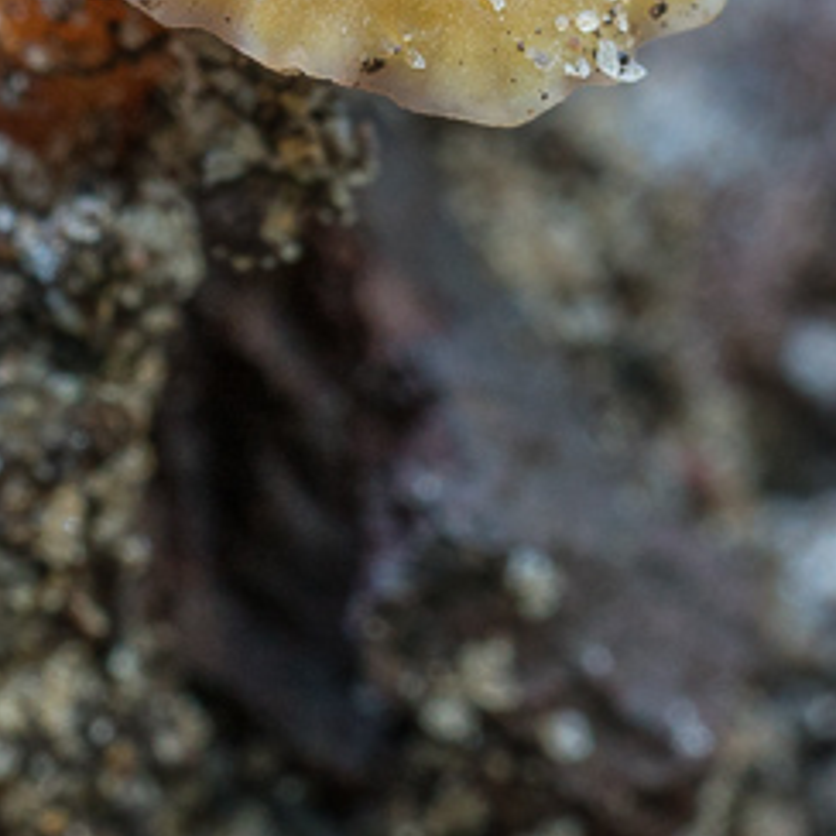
Looking at the decaying wood piece located at (436, 536), how wide is it? A rough figure will do. 1 centimeter
The mushroom stem located at (70, 395) — depth? A rough figure will do. 5 centimeters
